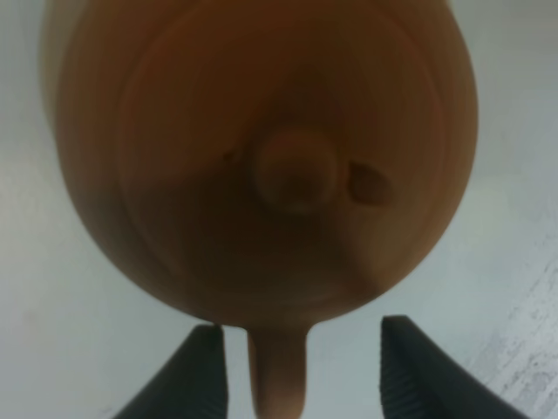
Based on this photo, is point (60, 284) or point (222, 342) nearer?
point (222, 342)

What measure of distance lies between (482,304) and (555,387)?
5.3 centimetres

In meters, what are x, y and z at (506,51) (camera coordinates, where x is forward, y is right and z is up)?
(0.157, 0.068, 0.047)

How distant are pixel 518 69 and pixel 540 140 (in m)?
0.025

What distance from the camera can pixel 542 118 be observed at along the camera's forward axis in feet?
0.543

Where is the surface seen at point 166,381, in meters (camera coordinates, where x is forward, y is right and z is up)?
(0.091, -0.019, -0.029)

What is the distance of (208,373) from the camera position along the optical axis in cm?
9.8

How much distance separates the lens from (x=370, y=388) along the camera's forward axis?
0.196 m

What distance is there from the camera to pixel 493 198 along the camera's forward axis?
17.4 cm

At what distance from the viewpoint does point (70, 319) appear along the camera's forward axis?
0.561 feet

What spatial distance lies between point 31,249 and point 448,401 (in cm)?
13.0

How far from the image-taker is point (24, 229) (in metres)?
0.158

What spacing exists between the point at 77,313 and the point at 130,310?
17 mm

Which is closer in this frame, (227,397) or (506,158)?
(227,397)

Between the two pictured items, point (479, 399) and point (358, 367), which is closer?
point (479, 399)

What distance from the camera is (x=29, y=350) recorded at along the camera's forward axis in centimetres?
17.3

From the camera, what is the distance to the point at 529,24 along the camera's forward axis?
0.155m

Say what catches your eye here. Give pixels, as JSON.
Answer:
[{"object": "loop handle", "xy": [277, 384]}]
